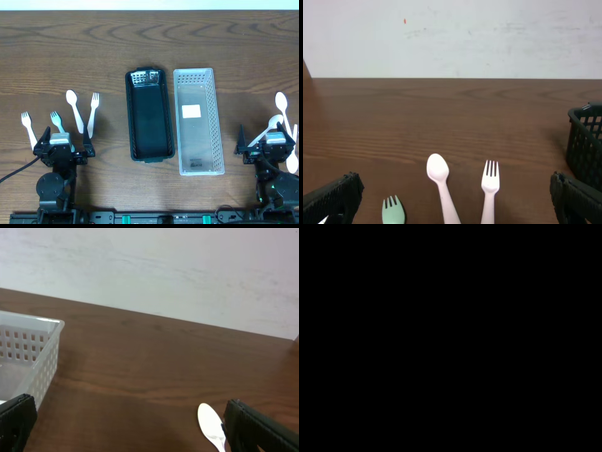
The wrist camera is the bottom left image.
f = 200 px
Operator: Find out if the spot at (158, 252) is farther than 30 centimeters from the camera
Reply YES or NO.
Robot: YES.
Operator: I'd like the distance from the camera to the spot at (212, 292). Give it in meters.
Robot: 0.607
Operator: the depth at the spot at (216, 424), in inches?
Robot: 12.6
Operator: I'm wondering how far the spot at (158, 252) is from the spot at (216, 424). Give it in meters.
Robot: 0.429
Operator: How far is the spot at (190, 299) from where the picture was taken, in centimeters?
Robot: 61.4
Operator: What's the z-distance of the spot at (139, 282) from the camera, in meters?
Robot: 0.577
